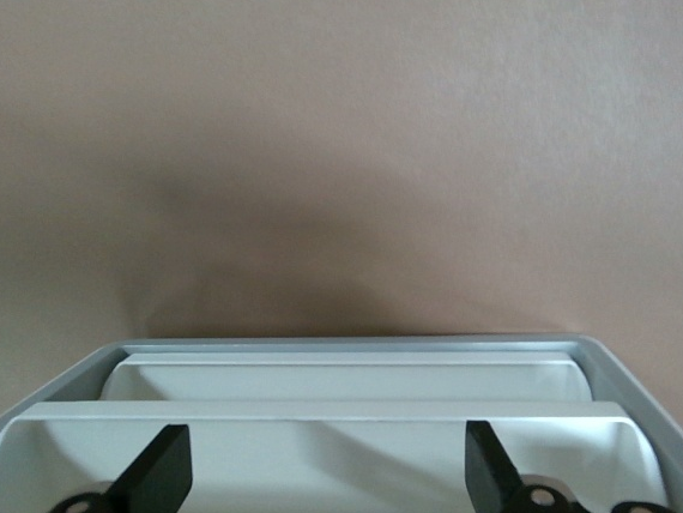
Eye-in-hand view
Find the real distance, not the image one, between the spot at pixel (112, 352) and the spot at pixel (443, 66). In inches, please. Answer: 9 in.
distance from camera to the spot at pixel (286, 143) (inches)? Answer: 10 in.
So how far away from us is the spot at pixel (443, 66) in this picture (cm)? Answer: 22 cm.
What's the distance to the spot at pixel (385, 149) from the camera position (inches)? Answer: 9 in.
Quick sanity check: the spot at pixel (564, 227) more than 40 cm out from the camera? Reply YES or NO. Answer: NO.
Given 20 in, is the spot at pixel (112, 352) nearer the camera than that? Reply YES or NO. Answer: YES.
